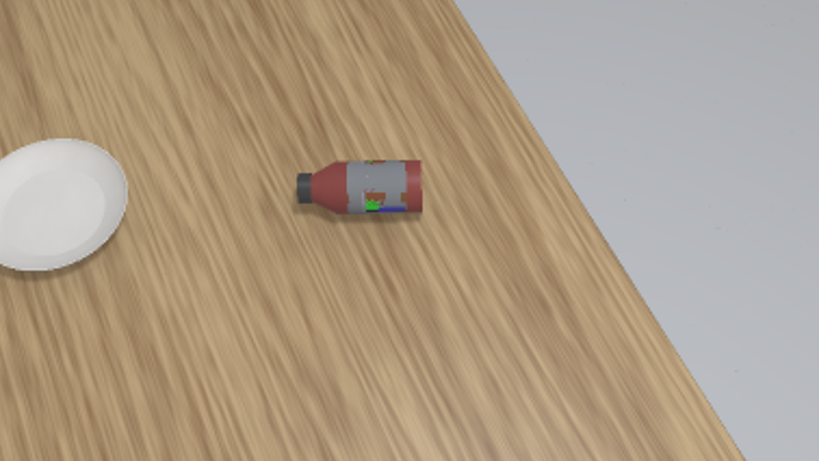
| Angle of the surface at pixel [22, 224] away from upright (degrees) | 90 |
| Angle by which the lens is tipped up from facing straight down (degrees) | 30 |
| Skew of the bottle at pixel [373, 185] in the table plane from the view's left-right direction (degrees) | 1 |
